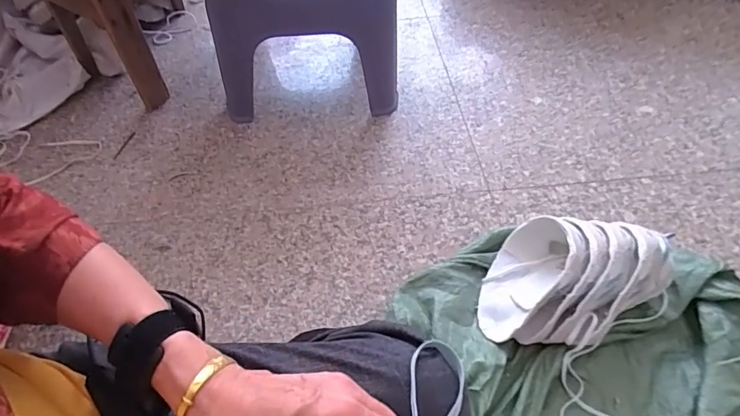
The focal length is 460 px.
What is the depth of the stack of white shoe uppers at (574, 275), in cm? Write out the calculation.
Edge pixels: (482, 281), (671, 281)
Real size ≈ 31.1 cm
Size in pixels = 671 - 482 = 189 px
Depth = focal length * real size / size in pixels = 460 * 31.1 / 189 = 75.7 cm
